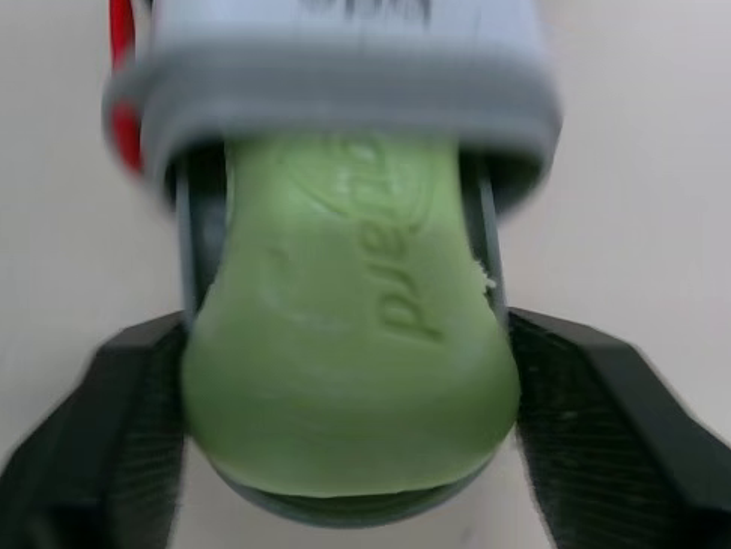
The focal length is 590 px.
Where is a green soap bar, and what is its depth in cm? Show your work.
Position in the image: (351, 367)
Opposite edges: (350, 137), (350, 495)
Apparent span = 495 - 137 = 358 px
Real span ~ 4.8 cm
Distance from the camera = focal length * real span / apparent span = 590 * 4.8 / 358 = 7.9 cm
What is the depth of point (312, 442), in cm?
7.5
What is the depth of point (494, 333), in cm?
8.1
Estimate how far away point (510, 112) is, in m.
0.08
